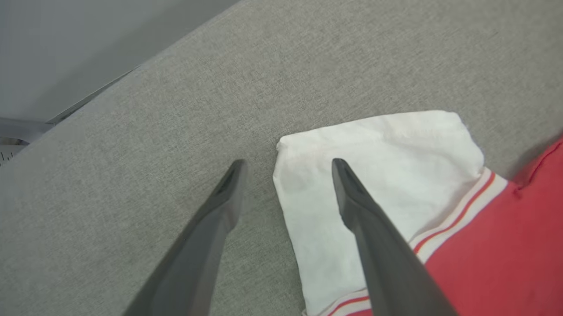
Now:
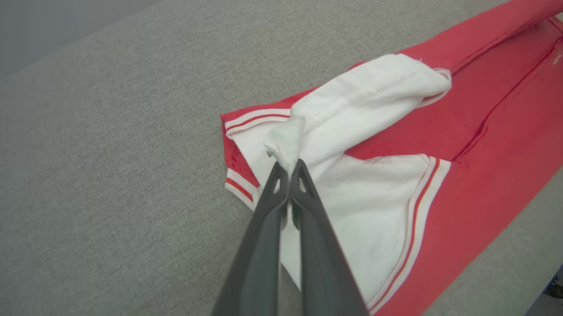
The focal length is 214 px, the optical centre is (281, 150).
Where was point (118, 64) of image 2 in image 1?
[159, 227]
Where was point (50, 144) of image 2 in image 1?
out of view
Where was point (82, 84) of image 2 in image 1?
[114, 257]
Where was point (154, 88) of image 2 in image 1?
[224, 278]
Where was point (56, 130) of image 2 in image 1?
out of view
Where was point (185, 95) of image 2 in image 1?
[269, 293]
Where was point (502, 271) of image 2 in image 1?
out of view
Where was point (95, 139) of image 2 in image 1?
out of view
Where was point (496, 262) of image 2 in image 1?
out of view
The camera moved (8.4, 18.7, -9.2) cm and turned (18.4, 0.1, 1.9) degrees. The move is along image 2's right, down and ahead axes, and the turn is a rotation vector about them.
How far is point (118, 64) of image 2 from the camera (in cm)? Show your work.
In image 1: (159, 227)
Lens distortion: small
Without the rotation = (159, 227) rotated by (-18.4, -0.1, -1.9) degrees = (138, 324)
Shift in y = 324 - 64 = 260 px
Pixels from centre = 324 - 150 = 174 px
Depth = (focal length * move down - pixels from centre * move ahead) / shift = (214 * 18.7 - 174 * (-9.2)) / 260 = (4001.8 - (-1600.8)) / 260 = 5602.6 / 260 = 21.5 cm
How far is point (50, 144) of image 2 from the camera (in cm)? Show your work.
In image 1: out of view, so can't triangulate
Depth by eye ≈ 18.2 cm
